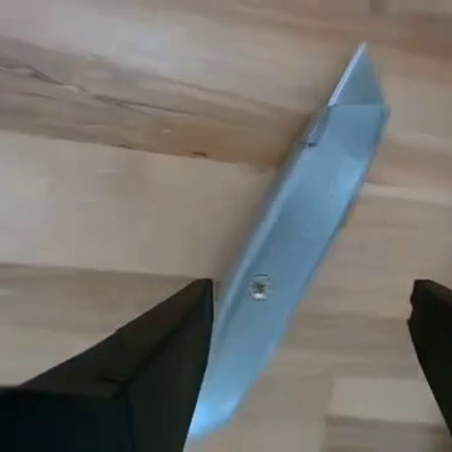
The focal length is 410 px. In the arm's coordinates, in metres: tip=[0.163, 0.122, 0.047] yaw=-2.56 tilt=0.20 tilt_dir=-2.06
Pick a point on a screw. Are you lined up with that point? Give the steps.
Screw: pixel (259, 284)
Where the gripper would land: (282, 245)
Error right in the picture ≈ -0.009 m
Error up in the picture ≈ -0.015 m
Picture right, in the arm's axes = (cos(yaw), sin(yaw)) = (cos(-2.56), sin(-2.56)) = (-0.836, -0.549)
Picture up, in the arm's axes = (-sin(yaw), cos(yaw)) = (0.549, -0.836)
Move = error right · picture right + error up · picture up = -0.009 · (-0.836, -0.549) + (-0.015) · (0.549, -0.836) = (-0.001, 0.017) m
Goal = tip + move = (0.163, 0.122) + (-0.001, 0.017) = (0.162, 0.139) m
Length of the move = √((-0.001)² + 0.017²) = 0.017 m
Lined up (within 0.02 m)? 0.017 < 0.02, so yes
